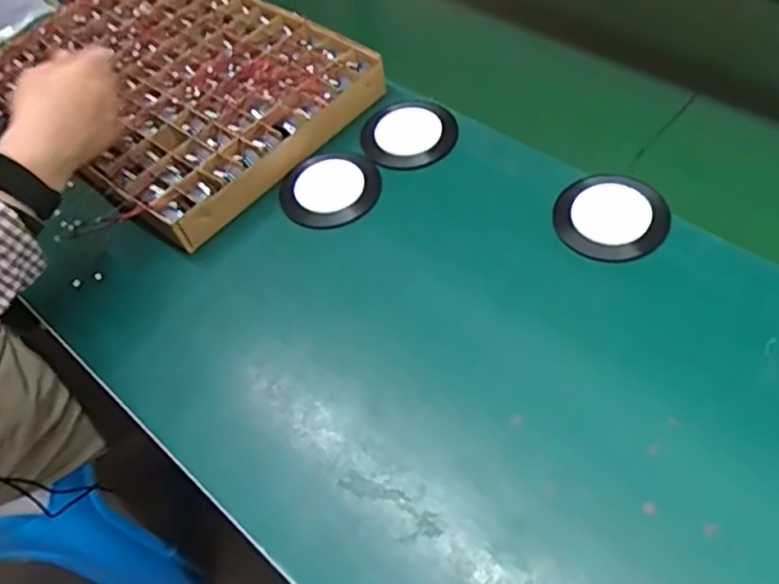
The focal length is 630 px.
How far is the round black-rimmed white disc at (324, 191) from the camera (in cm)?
62.7
